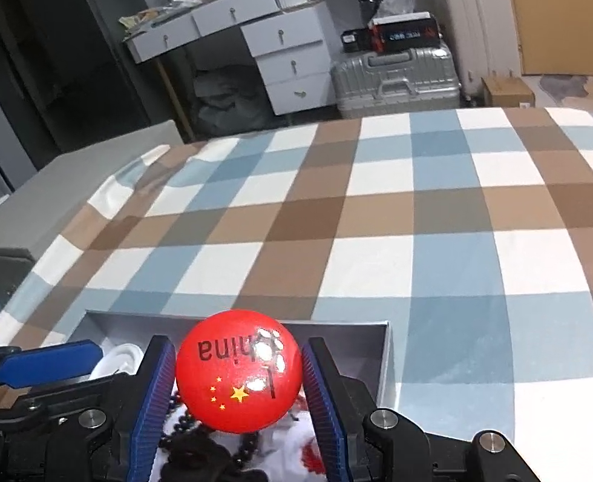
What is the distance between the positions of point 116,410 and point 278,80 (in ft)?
5.571

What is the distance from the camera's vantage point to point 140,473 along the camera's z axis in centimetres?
6.4

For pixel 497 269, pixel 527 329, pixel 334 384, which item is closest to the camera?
pixel 334 384

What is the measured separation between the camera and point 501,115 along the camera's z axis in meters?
0.397

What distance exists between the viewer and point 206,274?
1.014ft

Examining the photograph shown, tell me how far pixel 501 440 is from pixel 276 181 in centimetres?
36.4

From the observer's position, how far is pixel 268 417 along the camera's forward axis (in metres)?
0.109

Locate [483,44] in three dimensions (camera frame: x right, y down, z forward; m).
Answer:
(0.774, -0.768, 1.204)

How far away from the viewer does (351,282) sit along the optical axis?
0.843 ft

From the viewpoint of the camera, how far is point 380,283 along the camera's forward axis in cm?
24.9

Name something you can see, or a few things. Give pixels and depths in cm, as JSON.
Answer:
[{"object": "box", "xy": [389, 356], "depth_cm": 13.4}, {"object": "red pin badge", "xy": [239, 381], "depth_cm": 11.0}]

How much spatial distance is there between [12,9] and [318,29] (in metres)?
1.945

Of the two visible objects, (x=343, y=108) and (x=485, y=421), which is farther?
(x=343, y=108)

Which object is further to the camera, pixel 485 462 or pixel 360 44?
pixel 360 44

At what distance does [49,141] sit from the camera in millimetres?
2138

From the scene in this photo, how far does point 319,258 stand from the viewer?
28.7 cm

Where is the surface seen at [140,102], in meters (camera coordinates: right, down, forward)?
(-0.804, -0.749, 1.760)

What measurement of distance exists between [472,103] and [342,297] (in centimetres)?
146.5
